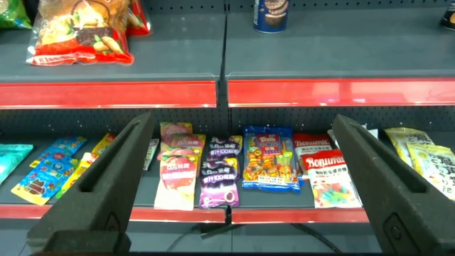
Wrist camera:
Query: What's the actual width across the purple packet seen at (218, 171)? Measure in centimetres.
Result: 9.5 centimetres
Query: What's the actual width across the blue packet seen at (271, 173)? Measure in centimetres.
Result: 14.8 centimetres
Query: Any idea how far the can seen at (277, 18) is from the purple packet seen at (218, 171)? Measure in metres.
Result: 0.432 metres
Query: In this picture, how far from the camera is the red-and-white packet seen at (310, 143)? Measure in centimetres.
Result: 75.6 centimetres
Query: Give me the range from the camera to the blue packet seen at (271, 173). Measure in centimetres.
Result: 66.1 centimetres
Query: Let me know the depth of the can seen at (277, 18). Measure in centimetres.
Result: 44.0 centimetres
